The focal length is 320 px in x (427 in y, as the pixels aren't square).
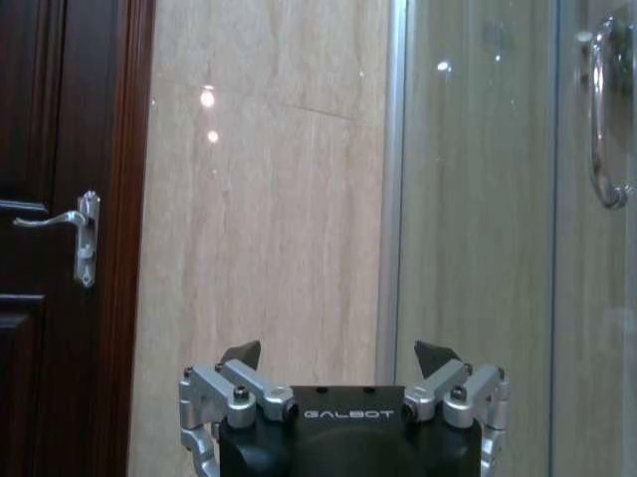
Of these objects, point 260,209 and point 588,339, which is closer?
point 588,339

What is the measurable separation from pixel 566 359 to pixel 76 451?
0.89 meters

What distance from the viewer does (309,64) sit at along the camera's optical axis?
0.74 m

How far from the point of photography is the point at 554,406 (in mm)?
399

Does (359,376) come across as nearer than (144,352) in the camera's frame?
No

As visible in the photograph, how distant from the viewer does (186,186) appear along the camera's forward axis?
2.154 ft

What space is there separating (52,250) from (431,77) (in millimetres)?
848

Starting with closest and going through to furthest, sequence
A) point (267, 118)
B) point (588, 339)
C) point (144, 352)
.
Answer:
point (588, 339) → point (144, 352) → point (267, 118)

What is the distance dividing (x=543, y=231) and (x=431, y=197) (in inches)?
10.32

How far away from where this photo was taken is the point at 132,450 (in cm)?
62.6

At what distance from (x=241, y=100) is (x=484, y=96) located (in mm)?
467

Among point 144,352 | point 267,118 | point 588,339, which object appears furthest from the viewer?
point 267,118

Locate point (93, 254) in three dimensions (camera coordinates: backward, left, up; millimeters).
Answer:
(-686, 483, -20)

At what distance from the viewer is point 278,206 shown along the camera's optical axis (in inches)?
27.90

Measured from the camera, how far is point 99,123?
2.290 ft

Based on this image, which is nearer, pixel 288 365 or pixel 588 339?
pixel 588 339

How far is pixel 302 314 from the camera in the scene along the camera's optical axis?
72.1cm

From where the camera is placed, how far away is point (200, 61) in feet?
2.20

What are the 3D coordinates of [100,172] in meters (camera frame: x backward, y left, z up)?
(-0.698, 0.476, 0.113)

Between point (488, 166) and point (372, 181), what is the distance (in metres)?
0.29

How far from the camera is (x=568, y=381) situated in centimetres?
38.9

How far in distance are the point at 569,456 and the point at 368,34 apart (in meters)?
0.71

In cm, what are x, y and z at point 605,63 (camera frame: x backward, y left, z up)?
(-36.6, -31.8, 15.1)
